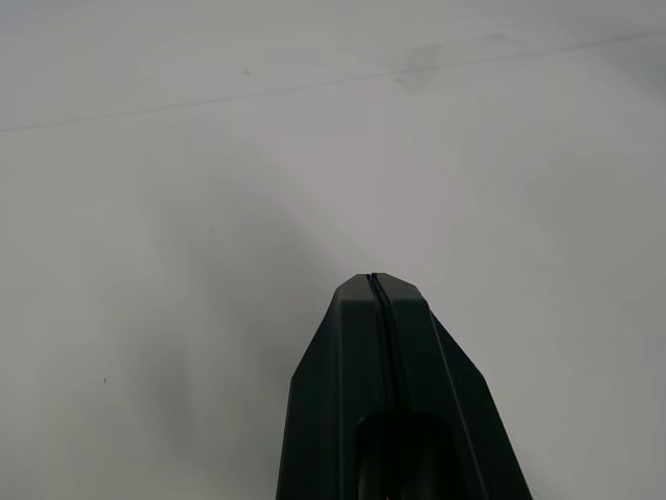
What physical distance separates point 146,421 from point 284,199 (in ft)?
0.329

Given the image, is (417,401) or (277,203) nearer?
(417,401)

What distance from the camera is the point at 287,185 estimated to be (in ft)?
0.606

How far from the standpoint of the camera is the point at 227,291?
149 millimetres

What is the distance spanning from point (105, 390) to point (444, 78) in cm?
23.7

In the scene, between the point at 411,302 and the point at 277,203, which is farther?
the point at 277,203

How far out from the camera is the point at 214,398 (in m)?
0.123

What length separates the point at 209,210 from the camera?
0.173 metres

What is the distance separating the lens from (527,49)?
27.3 cm

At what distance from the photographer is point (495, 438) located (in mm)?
58

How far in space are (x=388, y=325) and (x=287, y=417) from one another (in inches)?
0.86

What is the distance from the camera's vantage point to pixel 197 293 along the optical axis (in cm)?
14.8

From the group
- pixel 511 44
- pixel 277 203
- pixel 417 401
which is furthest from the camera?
pixel 511 44

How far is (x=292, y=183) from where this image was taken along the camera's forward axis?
0.186m

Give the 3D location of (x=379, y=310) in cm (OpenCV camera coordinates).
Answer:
(0.8, 1.1, 7.3)

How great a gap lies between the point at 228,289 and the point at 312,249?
0.118 ft

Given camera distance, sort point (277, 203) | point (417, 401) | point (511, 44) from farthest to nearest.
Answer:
point (511, 44) → point (277, 203) → point (417, 401)

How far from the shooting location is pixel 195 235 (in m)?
0.164

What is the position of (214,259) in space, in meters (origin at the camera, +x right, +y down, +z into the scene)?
(-0.045, 0.003, 0.158)

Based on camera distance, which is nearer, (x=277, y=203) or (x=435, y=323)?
(x=435, y=323)

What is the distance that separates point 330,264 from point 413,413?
0.340 feet

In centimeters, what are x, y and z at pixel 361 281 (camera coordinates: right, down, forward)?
(0.6, 0.6, 8.7)
